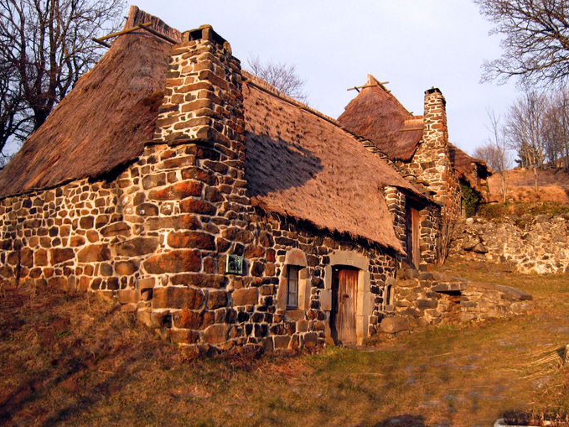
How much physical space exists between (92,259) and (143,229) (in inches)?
51.3

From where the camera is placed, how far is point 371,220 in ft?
43.8

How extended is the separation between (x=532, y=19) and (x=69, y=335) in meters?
17.9

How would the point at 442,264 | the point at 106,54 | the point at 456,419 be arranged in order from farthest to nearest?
the point at 442,264 → the point at 106,54 → the point at 456,419

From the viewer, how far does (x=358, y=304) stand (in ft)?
41.5

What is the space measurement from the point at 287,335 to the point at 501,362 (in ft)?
12.5

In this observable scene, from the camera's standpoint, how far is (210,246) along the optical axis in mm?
8404

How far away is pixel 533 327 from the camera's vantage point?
10683 mm

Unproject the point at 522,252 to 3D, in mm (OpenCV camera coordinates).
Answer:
(8054, 1299, 17411)

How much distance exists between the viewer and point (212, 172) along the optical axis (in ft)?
28.0

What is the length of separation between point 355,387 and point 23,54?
1712 centimetres

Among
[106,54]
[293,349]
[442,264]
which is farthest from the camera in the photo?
[442,264]

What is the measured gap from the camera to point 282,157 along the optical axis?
1194cm

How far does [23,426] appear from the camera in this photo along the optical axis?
19.5 feet

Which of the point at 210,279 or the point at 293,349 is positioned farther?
the point at 293,349

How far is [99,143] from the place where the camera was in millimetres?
10172

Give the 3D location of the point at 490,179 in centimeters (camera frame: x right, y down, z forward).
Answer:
(1498, -244, 3772)

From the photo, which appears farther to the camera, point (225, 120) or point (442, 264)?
point (442, 264)

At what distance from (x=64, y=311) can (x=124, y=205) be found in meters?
1.88

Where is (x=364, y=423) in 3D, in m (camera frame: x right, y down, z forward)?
(1.00, 2.63, 6.50)

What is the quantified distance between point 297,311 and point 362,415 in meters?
3.57

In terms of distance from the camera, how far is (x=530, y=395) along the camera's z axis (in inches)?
260

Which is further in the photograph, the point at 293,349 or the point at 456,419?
the point at 293,349
